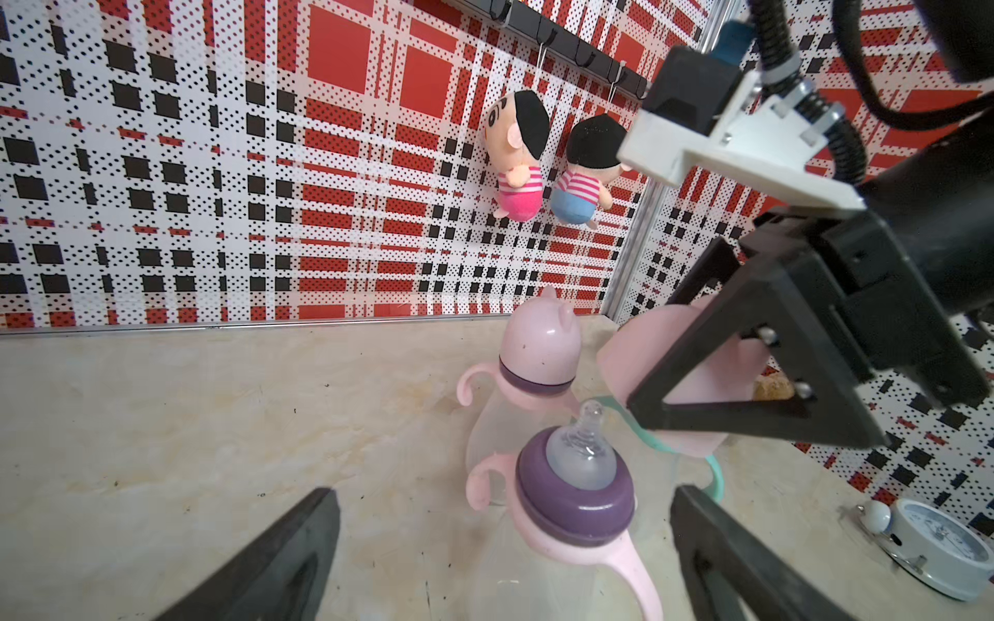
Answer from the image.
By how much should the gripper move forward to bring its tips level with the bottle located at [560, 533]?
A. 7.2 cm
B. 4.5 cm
B

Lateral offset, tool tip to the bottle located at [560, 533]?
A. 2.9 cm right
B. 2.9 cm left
A

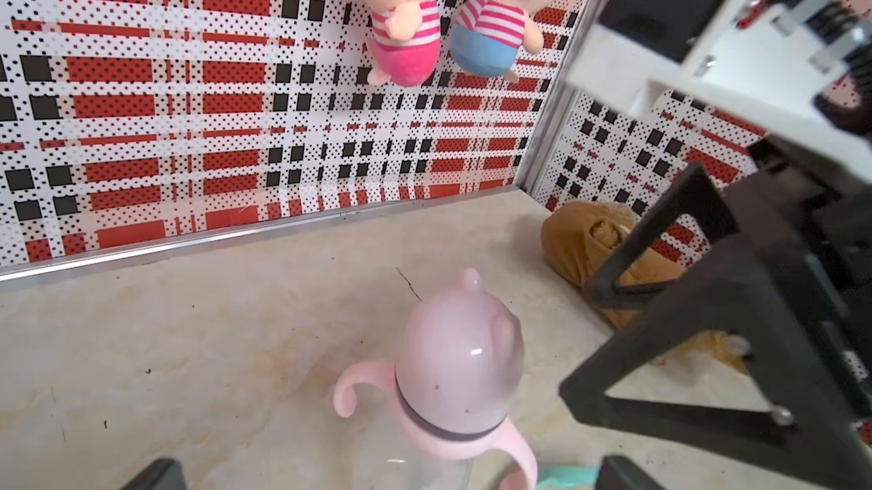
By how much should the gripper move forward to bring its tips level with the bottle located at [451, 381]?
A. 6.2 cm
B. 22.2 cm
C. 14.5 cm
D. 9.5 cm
D

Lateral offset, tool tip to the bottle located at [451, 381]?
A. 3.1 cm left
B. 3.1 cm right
B

